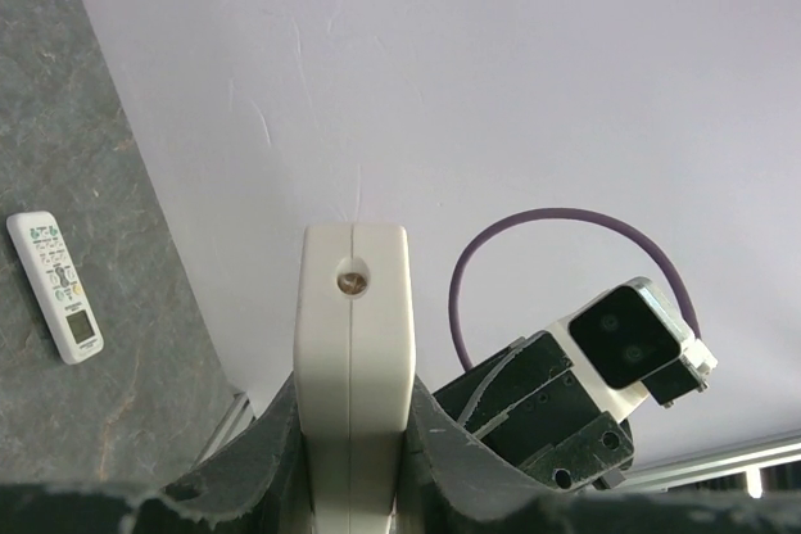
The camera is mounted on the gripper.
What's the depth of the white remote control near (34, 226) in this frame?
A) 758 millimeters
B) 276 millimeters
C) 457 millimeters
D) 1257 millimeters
C

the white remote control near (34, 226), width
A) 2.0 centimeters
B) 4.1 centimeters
B

